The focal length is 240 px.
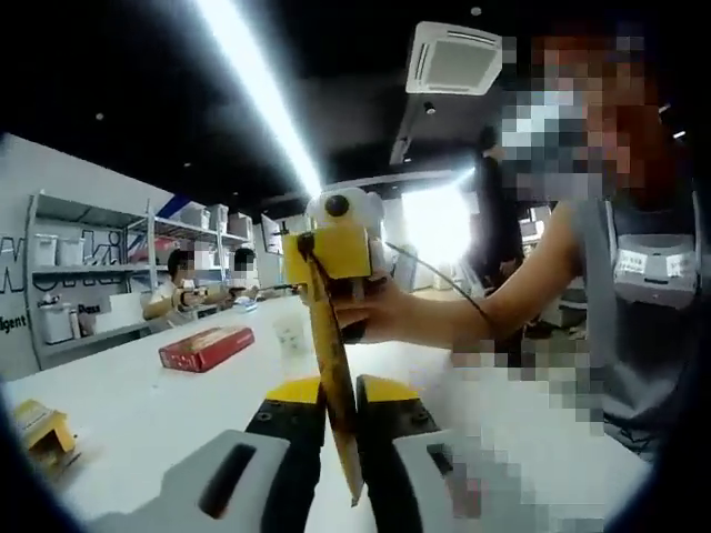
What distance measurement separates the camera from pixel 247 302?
4.349ft

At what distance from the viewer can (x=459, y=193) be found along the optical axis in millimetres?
5005

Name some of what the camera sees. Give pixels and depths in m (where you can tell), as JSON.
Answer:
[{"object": "white table", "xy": [133, 405]}, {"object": "red box", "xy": [206, 349], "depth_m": 0.418}]

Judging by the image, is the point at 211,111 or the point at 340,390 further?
the point at 211,111

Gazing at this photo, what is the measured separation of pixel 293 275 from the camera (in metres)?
0.122

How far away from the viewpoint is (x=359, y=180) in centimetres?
451.8

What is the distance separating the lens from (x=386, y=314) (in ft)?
0.832

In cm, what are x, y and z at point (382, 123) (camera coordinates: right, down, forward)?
(41.3, -199.7, 274.6)

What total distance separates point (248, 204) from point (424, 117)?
378.7 centimetres

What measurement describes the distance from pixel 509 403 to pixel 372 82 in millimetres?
2733

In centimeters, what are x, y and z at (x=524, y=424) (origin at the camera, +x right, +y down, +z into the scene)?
(16.1, 14.3, 13.8)

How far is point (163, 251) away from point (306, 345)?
10.271ft

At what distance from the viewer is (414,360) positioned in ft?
1.195

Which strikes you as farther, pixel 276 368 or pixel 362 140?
pixel 362 140

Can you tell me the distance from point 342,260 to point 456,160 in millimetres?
4883

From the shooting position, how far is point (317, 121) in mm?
2533

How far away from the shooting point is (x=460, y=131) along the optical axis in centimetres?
293.3

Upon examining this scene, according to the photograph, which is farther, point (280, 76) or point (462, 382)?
point (280, 76)
